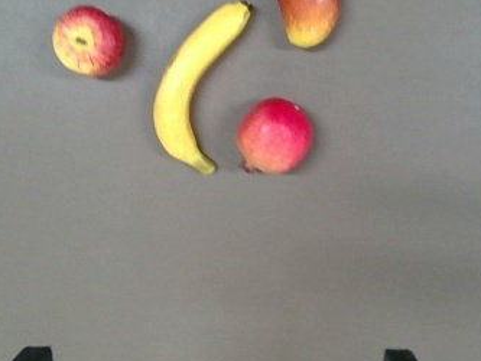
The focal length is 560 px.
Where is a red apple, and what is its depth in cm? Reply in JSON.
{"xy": [90, 41], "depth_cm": 56.6}
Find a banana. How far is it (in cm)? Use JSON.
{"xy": [211, 38], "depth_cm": 58.6}
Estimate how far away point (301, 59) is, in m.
0.624
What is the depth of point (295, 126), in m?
0.571
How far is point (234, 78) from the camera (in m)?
0.629
